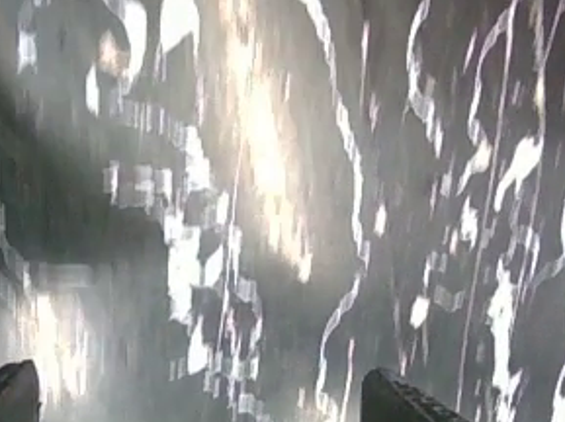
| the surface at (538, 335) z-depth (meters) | 0.273 |
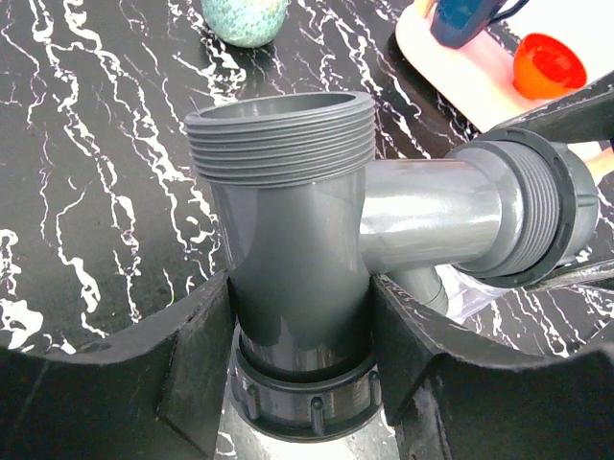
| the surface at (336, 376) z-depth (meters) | 0.126 |
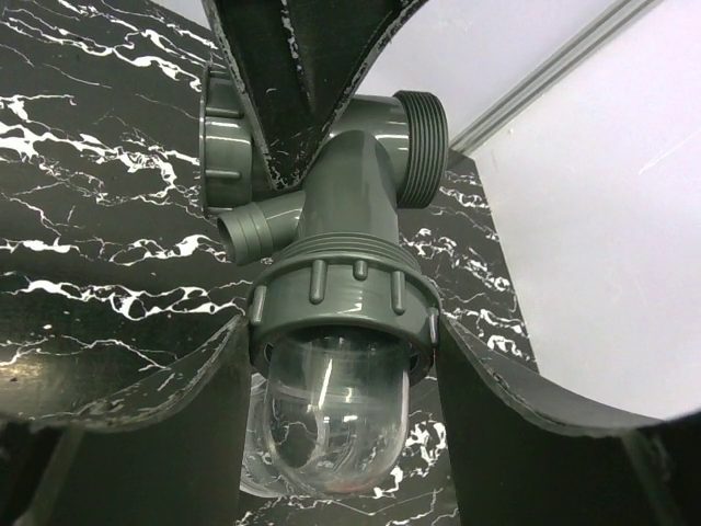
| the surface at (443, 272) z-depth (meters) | 0.612 |
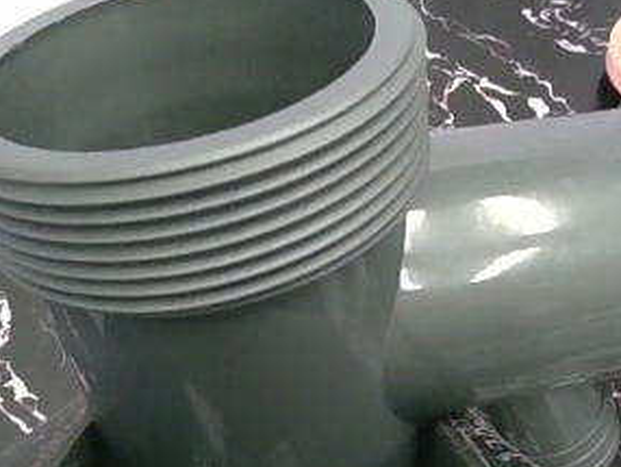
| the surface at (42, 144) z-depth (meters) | 0.114 |
